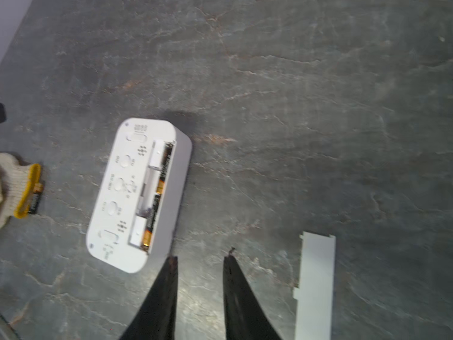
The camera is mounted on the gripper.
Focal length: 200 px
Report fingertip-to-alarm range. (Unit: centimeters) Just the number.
11.7
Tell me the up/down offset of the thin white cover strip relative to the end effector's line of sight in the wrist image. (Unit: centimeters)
down by 7.8
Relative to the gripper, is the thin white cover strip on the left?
no
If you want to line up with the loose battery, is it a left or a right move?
left
